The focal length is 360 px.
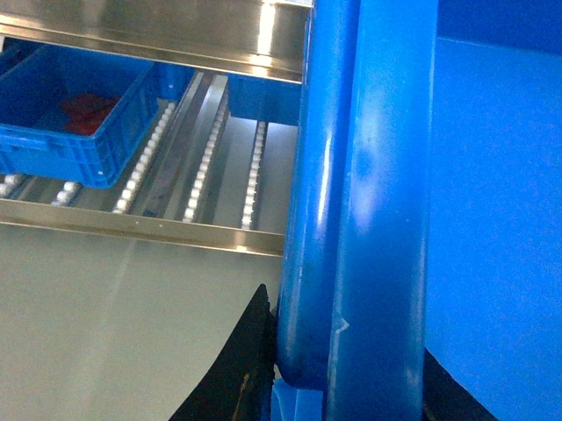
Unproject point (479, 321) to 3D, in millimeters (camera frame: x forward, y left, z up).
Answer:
(216, -117, -63)

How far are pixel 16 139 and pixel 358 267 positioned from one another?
949 mm

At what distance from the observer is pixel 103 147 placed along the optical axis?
0.83 metres

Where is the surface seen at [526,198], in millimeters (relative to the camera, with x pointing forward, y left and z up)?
(237, -159, 13)

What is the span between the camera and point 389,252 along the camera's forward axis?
0.206 feet

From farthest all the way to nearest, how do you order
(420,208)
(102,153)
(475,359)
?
(102,153), (475,359), (420,208)

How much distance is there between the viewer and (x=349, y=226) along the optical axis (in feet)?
0.21

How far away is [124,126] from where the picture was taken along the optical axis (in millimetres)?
914

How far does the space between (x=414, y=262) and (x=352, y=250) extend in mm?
11

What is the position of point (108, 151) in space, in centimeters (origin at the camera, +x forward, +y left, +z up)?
(85.4, 43.7, 16.3)

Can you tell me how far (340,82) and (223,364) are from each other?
0.06 metres

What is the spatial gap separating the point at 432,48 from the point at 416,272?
0.04 meters

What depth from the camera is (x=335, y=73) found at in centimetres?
7.1

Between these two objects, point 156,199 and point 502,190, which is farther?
point 156,199

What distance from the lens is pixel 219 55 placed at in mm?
451

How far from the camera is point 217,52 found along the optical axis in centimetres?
44.9

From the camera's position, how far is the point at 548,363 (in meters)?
0.21

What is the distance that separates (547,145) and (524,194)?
4.1 cm

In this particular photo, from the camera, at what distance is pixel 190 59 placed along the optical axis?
1.480 feet

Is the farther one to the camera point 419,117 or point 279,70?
point 279,70

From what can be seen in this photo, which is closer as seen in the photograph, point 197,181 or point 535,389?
point 535,389

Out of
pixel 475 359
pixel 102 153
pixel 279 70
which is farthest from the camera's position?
pixel 102 153
